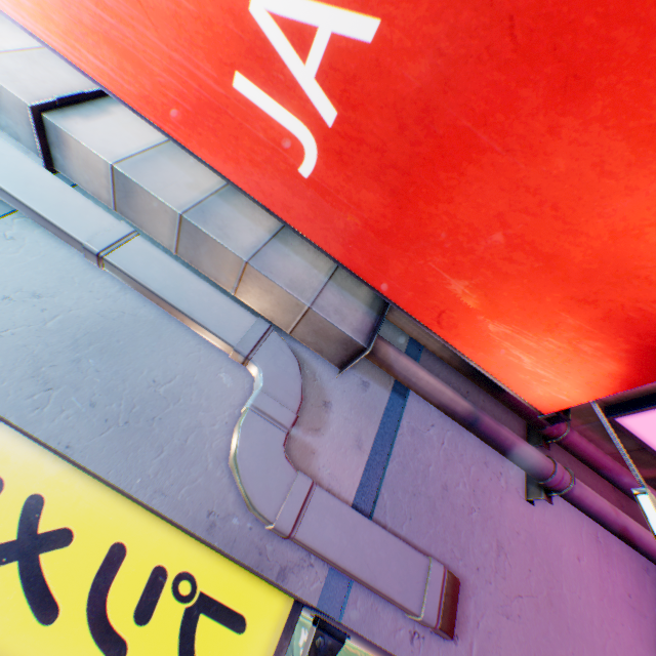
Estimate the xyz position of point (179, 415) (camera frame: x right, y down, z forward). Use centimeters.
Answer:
(-88, 52, 195)

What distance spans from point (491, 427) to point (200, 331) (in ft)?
7.46

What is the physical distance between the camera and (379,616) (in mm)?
1900

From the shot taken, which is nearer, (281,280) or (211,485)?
(211,485)

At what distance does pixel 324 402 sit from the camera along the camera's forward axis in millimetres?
2416

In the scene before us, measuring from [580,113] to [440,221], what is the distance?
2.15ft

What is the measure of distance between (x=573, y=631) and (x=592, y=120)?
10.9 feet

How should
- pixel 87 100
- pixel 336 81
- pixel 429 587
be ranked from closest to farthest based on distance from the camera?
1. pixel 336 81
2. pixel 429 587
3. pixel 87 100

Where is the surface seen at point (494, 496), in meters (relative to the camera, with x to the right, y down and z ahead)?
(1.37, 1.38, 2.69)

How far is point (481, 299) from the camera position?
193cm

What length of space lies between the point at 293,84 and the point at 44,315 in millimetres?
1851

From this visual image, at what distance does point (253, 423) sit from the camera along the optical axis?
194cm

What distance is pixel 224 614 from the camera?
6.16ft

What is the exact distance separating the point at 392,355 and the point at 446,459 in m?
1.01

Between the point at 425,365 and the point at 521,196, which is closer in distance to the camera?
the point at 521,196

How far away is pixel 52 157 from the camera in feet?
7.24

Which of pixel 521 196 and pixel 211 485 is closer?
pixel 521 196

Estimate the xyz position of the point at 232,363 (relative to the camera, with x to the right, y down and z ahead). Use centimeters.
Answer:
(-66, 24, 225)

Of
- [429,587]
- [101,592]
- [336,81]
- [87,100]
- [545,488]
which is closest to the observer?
[336,81]

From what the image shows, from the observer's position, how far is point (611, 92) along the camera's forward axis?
46.0 inches

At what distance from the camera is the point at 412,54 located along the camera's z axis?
1.32 metres

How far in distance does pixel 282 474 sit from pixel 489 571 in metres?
1.75

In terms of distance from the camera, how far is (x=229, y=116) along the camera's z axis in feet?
5.88
